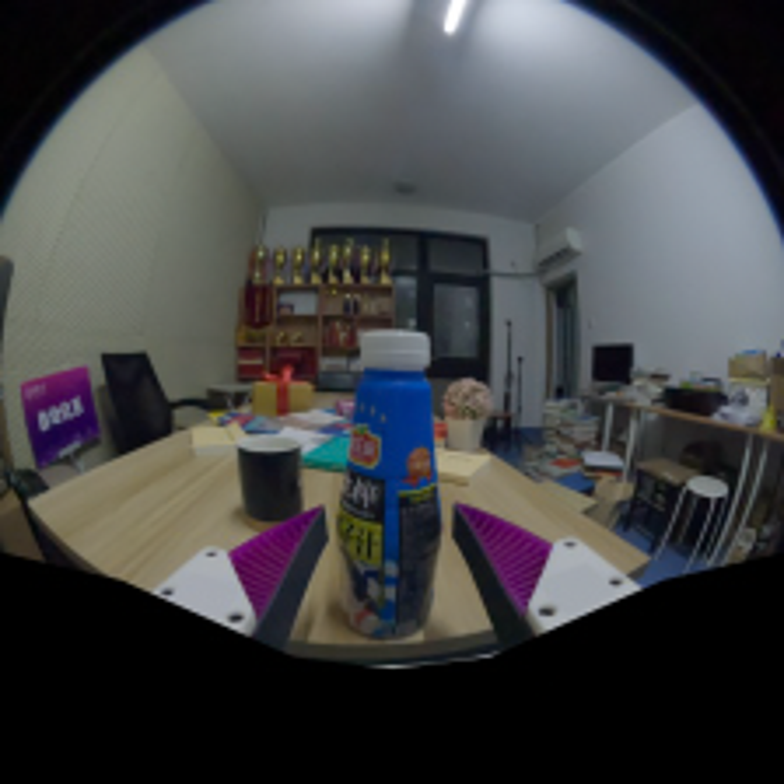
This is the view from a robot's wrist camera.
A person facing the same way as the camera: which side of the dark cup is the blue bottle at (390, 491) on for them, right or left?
right
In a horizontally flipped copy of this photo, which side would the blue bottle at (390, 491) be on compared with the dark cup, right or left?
left
